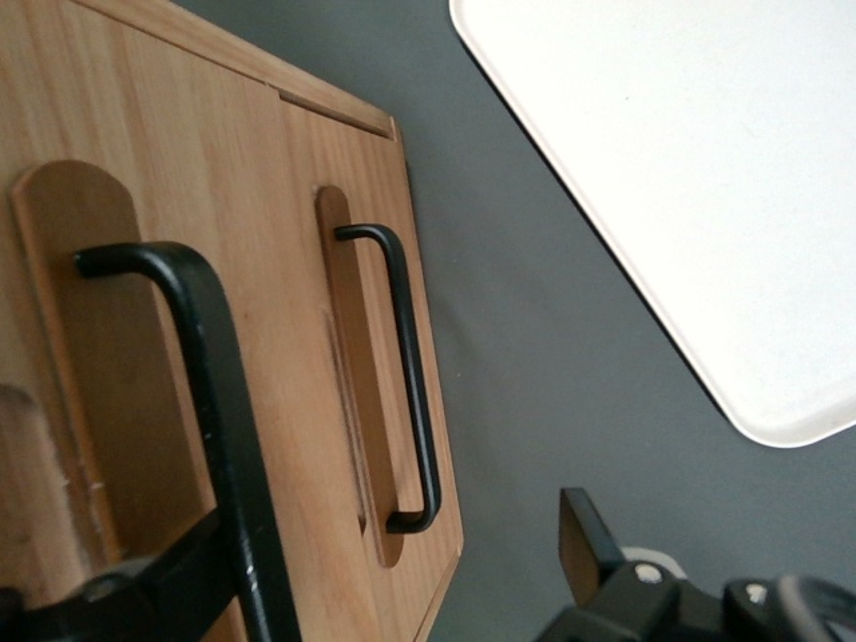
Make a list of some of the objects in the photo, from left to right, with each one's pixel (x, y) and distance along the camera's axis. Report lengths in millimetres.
1. wooden cabinet: [224, 149]; 188 mm
2. white tray: [710, 146]; 319 mm

